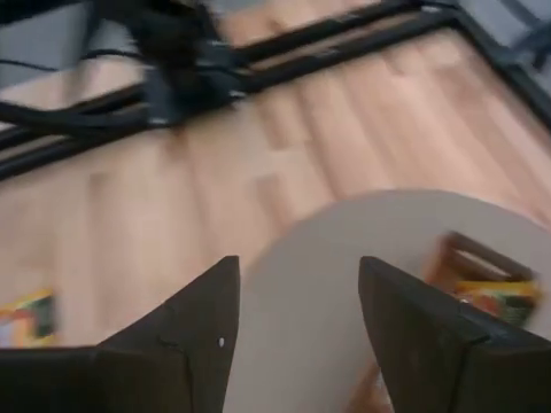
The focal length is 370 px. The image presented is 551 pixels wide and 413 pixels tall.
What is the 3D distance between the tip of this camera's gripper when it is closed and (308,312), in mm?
260

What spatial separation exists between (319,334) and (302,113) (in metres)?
0.27

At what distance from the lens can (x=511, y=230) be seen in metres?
0.37

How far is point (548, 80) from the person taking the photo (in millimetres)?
435

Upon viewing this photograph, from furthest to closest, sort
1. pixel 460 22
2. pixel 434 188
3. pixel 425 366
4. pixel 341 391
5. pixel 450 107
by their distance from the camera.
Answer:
pixel 460 22 > pixel 450 107 > pixel 434 188 > pixel 341 391 > pixel 425 366

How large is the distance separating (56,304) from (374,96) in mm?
438

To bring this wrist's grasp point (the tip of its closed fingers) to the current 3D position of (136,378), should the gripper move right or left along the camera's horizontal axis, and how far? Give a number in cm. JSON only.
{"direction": "left", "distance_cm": 2.3}

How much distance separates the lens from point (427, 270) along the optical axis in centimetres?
31.3

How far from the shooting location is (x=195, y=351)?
6.0 cm

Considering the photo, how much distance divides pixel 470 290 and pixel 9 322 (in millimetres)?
456

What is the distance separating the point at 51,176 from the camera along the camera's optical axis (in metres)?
0.48

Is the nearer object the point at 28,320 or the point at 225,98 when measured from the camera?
the point at 28,320

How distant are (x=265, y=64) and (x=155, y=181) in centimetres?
21.9

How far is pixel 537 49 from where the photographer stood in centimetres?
44.9

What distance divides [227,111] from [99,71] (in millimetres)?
232

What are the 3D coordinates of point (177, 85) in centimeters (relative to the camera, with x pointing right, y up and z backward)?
(-12.3, 15.1, -46.2)

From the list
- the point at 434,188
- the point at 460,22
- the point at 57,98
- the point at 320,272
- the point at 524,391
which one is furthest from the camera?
the point at 57,98

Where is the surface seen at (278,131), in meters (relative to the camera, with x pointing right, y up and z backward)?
(0.003, 0.093, -0.464)

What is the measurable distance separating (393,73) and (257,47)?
0.19 meters

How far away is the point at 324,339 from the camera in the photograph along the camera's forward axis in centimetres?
34.2

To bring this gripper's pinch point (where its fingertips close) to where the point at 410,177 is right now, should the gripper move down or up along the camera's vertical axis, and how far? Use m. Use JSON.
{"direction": "up", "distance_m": 0.051}

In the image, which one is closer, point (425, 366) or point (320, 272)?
point (425, 366)

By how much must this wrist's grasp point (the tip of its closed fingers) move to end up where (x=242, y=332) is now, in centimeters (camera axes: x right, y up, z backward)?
(-4.0, -10.1, -24.5)

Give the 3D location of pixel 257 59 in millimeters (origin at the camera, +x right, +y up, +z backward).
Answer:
(-25, 203, -512)

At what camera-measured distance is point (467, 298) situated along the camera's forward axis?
31.6 centimetres

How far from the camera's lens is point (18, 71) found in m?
0.59

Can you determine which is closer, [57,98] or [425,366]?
[425,366]
